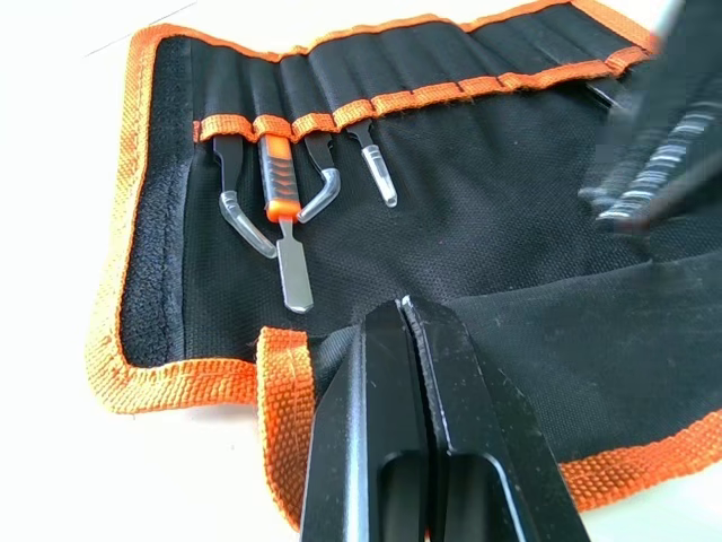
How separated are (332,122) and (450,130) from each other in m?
0.040

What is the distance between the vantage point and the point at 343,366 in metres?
0.077

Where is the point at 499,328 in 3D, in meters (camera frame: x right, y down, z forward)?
(0.031, 0.013, 0.099)

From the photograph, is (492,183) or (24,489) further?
(492,183)

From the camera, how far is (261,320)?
0.106 m

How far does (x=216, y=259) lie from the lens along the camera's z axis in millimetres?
114

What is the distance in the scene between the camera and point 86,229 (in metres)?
0.124

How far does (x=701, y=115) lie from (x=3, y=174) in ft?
0.609

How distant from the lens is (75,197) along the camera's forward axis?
133 mm

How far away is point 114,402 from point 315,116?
0.105 metres

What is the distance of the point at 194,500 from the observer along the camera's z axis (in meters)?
0.082

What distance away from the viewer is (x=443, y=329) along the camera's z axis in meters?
0.080

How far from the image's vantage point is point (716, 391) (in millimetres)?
91

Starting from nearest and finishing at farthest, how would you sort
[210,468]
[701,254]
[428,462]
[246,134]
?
[428,462]
[210,468]
[701,254]
[246,134]

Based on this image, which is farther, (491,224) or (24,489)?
(491,224)

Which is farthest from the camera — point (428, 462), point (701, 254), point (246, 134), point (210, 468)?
point (246, 134)

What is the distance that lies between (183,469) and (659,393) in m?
0.099

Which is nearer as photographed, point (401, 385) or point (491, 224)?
point (401, 385)

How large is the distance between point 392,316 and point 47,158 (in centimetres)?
13.5

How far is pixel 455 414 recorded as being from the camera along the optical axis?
6.1cm

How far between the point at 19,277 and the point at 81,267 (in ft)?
0.056

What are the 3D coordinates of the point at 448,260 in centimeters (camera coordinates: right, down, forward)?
(2.3, -0.2, 11.6)

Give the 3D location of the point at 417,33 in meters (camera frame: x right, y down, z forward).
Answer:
(0.023, -0.095, 0.177)
